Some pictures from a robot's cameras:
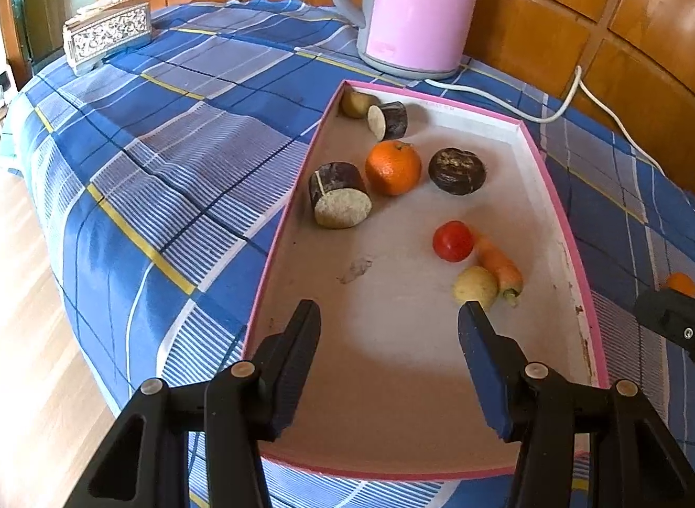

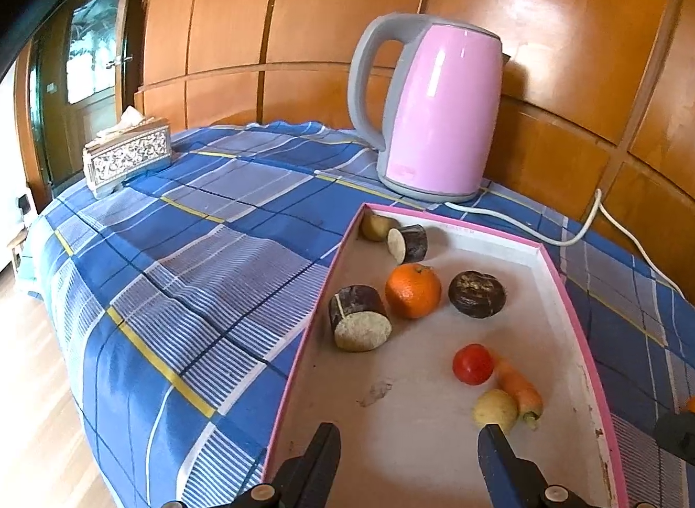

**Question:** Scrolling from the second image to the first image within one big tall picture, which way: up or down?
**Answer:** down

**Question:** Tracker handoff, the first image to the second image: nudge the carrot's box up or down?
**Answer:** down

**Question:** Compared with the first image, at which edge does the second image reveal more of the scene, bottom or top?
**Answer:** top

